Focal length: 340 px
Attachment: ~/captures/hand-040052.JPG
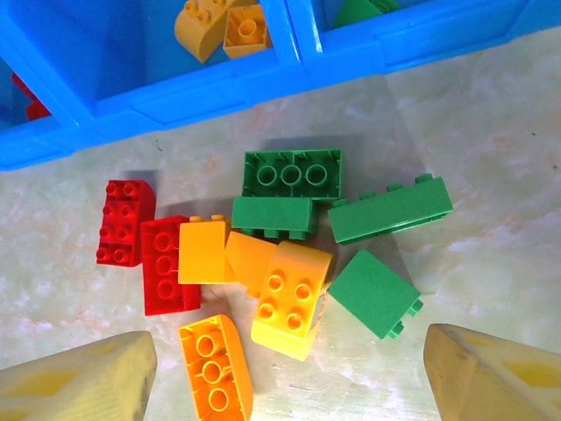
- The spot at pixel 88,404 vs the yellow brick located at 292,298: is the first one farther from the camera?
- No
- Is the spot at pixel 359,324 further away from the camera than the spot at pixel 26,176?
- No
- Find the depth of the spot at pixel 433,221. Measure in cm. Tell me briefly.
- About 20.6 centimeters from the camera.
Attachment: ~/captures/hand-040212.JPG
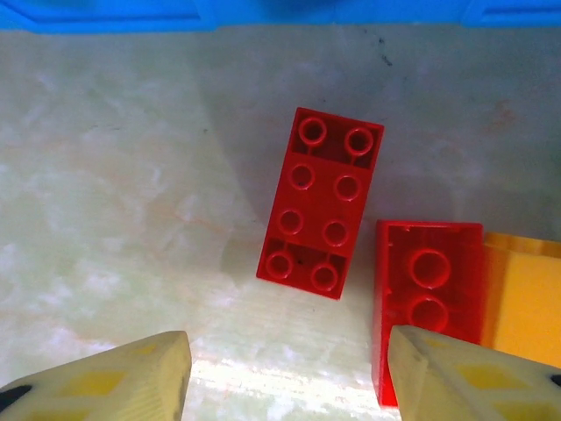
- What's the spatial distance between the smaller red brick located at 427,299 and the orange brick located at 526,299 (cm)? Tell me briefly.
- Around 2.8 centimeters, point to point.
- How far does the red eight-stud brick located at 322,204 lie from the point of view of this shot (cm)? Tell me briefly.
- It's 12.0 centimeters away.
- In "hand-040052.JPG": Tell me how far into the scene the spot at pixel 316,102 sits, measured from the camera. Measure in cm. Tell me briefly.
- It's roughly 24.0 centimeters from the lens.
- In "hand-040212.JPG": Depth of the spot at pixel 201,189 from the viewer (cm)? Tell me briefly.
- 14.6 centimeters from the camera.
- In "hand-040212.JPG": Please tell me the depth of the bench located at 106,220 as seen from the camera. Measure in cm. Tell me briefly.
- The depth is 15.1 centimeters.
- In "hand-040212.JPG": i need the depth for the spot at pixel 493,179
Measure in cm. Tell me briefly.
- Looks like 13.1 centimeters.
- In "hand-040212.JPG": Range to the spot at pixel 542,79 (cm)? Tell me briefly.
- Maybe 12.8 centimeters.
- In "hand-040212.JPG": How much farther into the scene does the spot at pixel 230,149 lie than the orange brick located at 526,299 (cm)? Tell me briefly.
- Looks like 4.2 centimeters.
